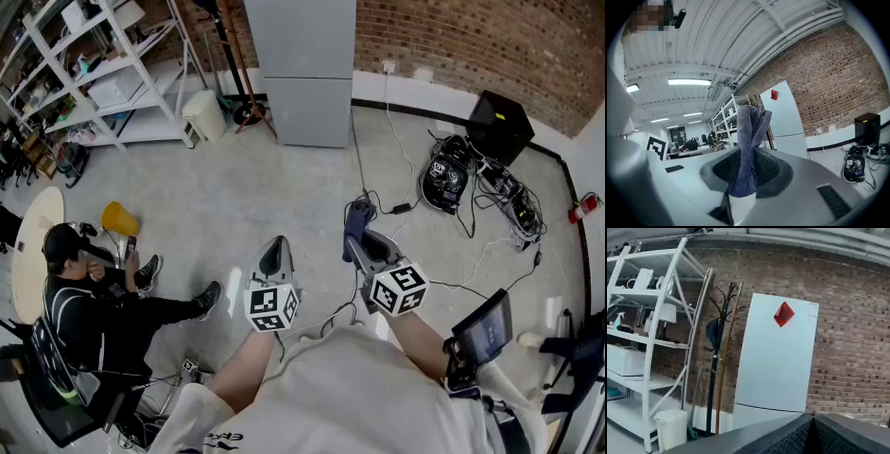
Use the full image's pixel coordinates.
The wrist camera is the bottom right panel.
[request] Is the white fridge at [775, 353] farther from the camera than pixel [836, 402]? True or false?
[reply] False.
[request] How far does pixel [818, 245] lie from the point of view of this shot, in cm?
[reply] Close to 160.6 cm.
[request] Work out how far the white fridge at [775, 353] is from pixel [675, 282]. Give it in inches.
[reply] I get 52.2 in.
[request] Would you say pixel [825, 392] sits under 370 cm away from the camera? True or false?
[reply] True.
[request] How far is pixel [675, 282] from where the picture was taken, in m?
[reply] Maybe 1.709 m.
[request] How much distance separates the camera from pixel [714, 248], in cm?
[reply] The depth is 215.5 cm.
